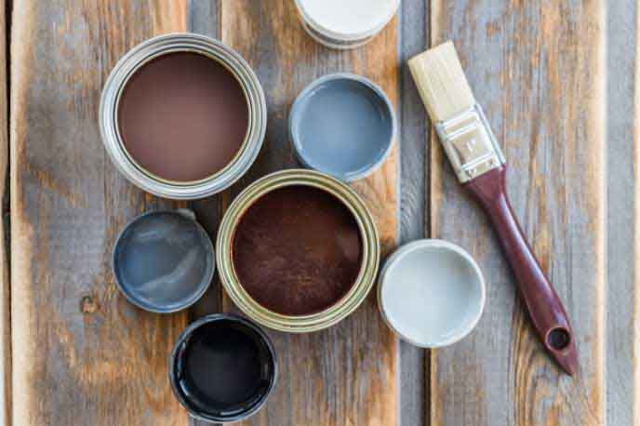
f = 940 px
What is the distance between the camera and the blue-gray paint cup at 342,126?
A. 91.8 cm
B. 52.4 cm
B.
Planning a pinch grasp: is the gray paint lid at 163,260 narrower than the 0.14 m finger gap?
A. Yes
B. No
A.
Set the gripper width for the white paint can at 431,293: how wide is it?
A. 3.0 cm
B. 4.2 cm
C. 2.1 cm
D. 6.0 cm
D.
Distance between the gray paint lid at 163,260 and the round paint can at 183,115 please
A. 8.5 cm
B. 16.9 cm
A.
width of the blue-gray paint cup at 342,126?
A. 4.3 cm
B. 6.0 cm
B.
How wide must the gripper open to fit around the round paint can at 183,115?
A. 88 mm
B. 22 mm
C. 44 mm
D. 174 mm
A.
